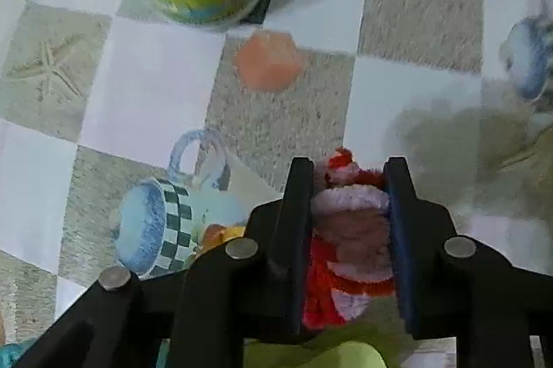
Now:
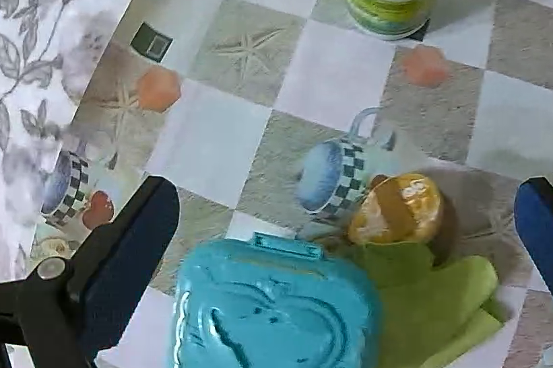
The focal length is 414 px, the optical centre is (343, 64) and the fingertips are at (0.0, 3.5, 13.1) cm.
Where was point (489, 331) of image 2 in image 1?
out of view
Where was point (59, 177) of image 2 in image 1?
out of view
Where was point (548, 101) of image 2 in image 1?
[457, 90]
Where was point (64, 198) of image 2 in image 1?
out of view
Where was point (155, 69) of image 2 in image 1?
out of view
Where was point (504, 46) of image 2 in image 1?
[384, 18]
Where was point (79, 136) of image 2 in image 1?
out of view
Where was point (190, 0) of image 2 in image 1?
out of view
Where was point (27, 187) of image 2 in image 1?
out of view
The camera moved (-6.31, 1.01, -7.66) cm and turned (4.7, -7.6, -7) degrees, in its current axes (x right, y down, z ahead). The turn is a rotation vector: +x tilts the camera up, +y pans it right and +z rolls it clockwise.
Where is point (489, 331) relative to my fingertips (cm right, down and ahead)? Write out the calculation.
In image 1: out of view, so can't triangulate
Depth by eye: about 18.8 cm
Right of the camera: about 8.2 cm
Down from the camera: about 15.1 cm
Offset = (right, down, depth) - fingertips = (8.2, 15.1, 18.8) - (0.0, 3.5, 13.1) = (8.2, 11.6, 5.7) cm
Between the fingers? no
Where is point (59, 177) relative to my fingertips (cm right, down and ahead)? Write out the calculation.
In image 1: out of view, so can't triangulate
Depth by eye: about 21.0 cm
Right of the camera: about -18.0 cm
Down from the camera: about 7.2 cm
Offset = (right, down, depth) - fingertips = (-18.0, 7.2, 21.0) - (0.0, 3.5, 13.1) = (-18.0, 3.7, 7.9) cm
Between the fingers? no
